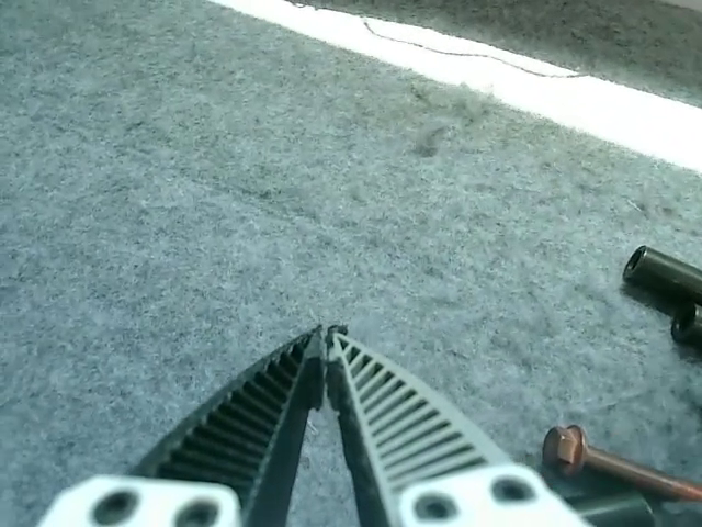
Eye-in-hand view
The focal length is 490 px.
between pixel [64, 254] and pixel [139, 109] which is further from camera Pixel [139, 109] is the more distant one.
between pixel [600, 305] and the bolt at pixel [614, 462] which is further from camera Pixel [600, 305] is the more distant one.
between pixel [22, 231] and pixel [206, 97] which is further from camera Pixel [206, 97] is the more distant one.
